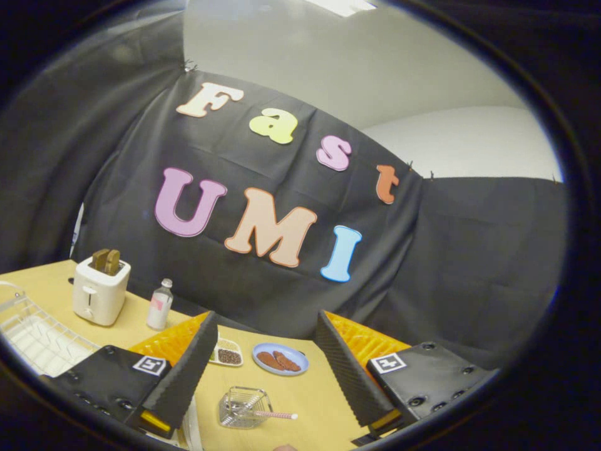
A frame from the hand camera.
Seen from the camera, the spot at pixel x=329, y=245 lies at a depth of 40.6 inches.
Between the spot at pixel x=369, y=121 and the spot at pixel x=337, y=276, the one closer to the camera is the spot at pixel x=337, y=276.
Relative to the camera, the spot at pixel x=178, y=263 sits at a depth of 30.2 inches.
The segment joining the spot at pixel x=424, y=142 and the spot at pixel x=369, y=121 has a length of 48.9 inches.
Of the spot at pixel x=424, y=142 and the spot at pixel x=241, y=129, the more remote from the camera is the spot at pixel x=424, y=142.
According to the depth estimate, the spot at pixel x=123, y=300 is 16.8 inches from the camera.
